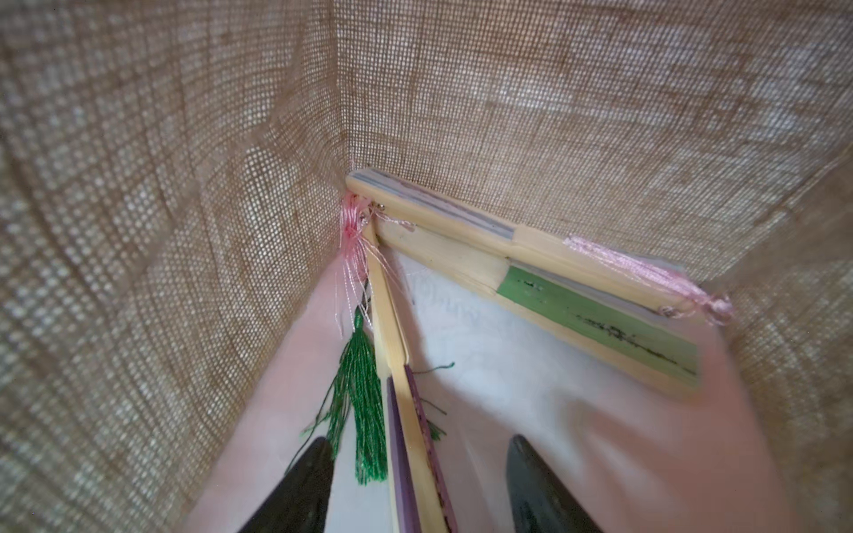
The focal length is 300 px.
- Give the lateral move that would center the gripper on the green tassel @ column 365, row 405. Measure in centimeters. Format: JSON Use signs: + is right.
- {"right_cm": -2.9}
- Determine if the end effector, advanced 2 centimetres along its pointing direction, would still be short of the green tassel @ column 365, row 405. Format: JSON
- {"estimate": true}
